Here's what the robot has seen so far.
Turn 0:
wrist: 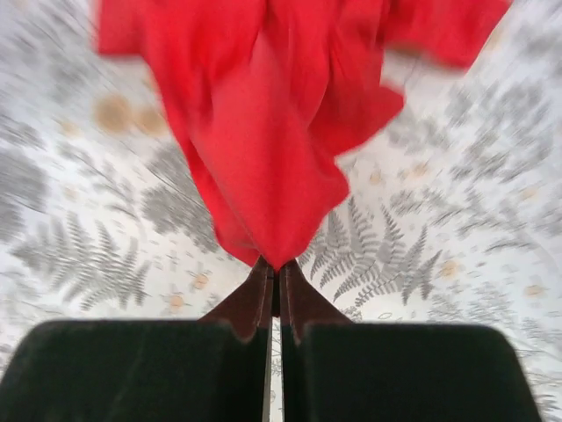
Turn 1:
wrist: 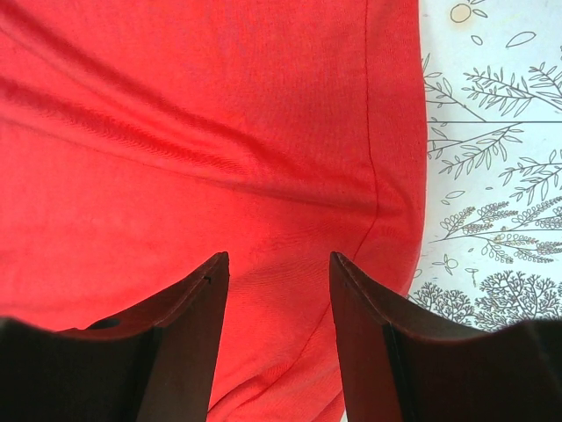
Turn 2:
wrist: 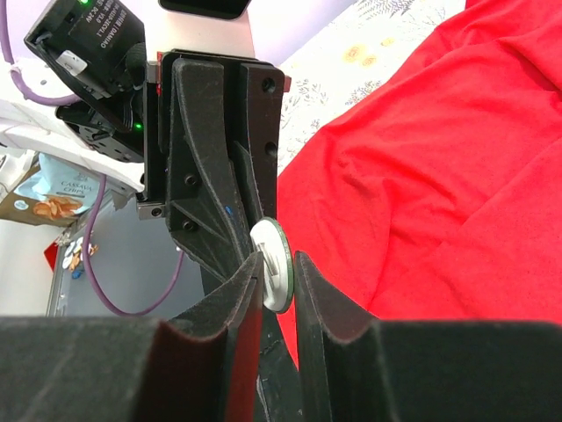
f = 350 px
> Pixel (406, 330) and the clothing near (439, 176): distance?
0.360 metres
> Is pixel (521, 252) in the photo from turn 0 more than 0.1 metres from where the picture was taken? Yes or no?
yes
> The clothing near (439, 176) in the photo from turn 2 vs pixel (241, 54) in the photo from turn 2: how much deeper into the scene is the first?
0.170 metres
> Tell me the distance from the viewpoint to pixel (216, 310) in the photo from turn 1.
0.121 metres
